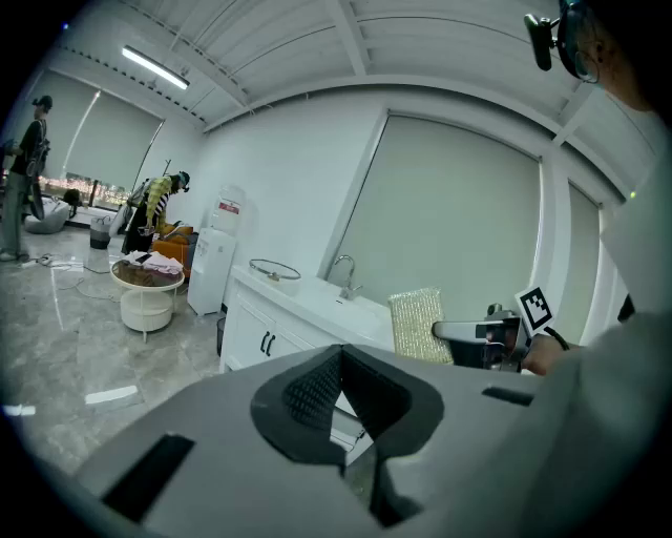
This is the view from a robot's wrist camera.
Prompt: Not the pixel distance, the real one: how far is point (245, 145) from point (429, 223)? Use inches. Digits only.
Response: 96.1

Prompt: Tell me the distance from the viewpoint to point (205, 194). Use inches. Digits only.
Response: 76.6

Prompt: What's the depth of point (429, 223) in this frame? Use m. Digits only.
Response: 1.058

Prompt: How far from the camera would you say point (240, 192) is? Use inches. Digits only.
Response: 53.5

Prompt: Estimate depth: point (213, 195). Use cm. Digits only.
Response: 183.2

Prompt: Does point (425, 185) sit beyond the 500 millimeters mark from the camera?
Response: yep

